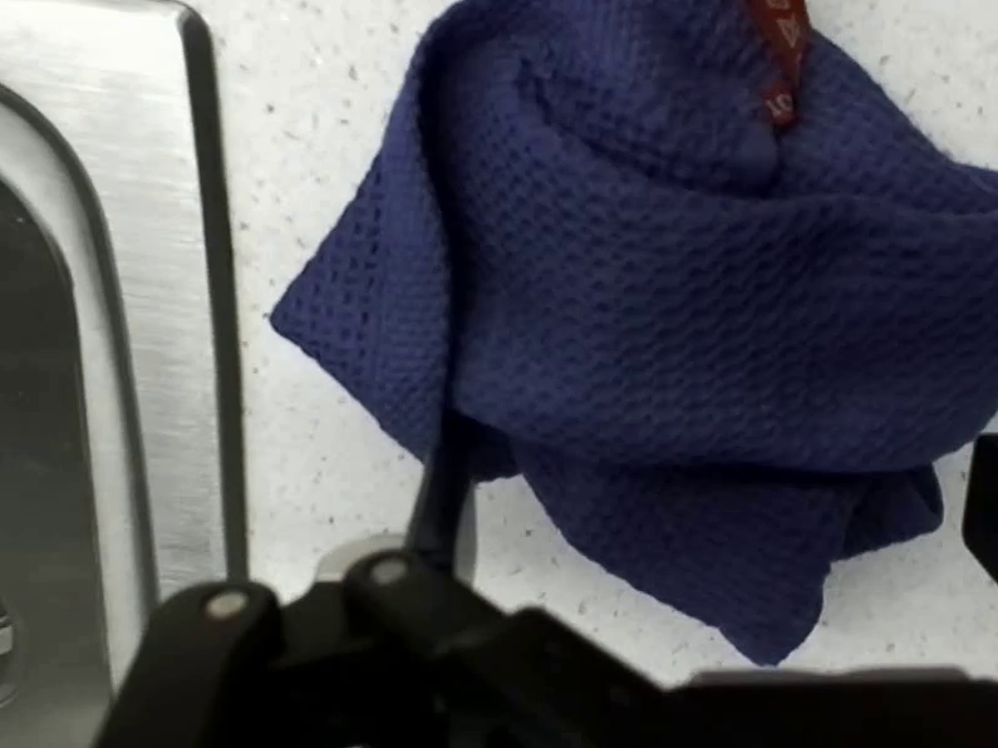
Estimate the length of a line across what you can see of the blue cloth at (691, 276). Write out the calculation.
True span ≈ 12.8 cm
Opposite edges: (542, 502), (841, 51)
Span in pixels = sqrt((841 - 542)^2 + (502 - 51)^2) = 541 px
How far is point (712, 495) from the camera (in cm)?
22.2
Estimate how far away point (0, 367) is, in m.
0.343
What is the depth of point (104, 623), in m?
0.307
